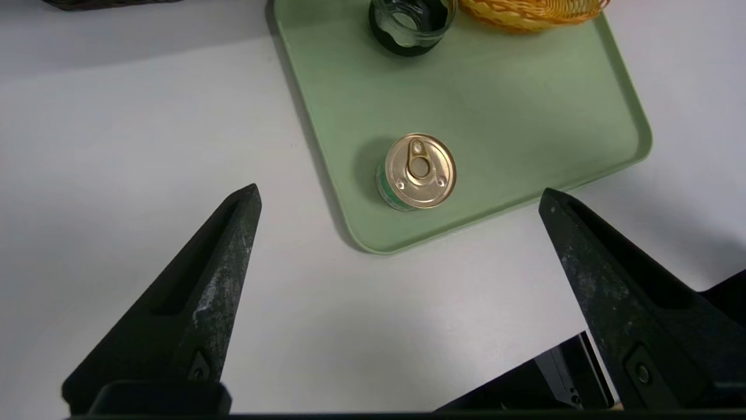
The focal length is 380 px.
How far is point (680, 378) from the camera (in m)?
0.069
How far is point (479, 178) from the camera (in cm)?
37.4
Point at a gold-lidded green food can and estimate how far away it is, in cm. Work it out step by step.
Location: (415, 172)
Edges: (376, 176), (454, 166)
Size in the image = sqrt((454 - 376)**2 + (176 - 166)**2) = 79 px
Actual size ~ 6.9 cm
Distance = focal length * actual size / size in the image = 380 * 6.9 / 79 = 33.2 cm
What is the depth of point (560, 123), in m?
0.413
